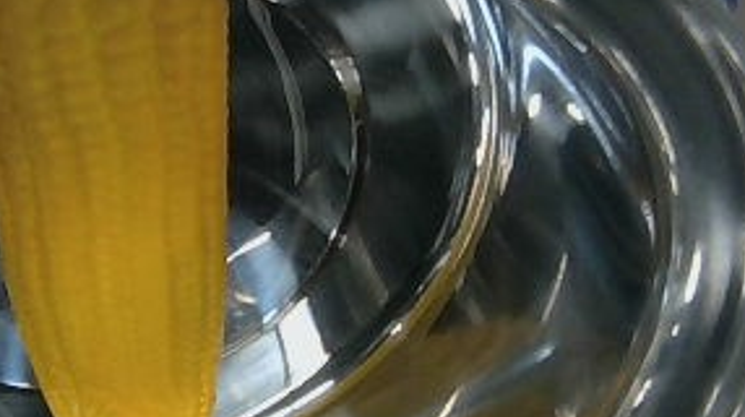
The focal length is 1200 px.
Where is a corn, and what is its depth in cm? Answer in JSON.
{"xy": [92, 43], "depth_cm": 20.7}
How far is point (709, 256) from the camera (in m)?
0.232
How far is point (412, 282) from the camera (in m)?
0.314
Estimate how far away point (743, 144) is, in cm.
21.0
